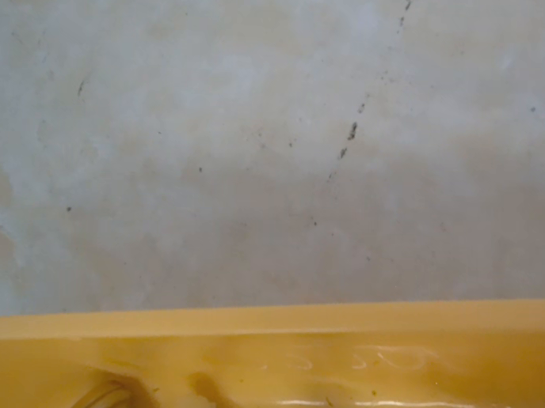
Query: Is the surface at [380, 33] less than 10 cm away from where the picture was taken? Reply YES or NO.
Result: NO
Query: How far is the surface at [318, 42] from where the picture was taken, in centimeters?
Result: 21.0 cm
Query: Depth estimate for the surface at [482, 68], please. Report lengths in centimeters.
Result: 18.2 cm
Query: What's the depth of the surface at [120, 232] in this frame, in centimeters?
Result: 22.1 cm
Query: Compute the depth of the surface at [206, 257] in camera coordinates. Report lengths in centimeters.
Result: 20.2 cm
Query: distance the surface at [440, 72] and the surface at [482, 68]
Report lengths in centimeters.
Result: 1.4 cm
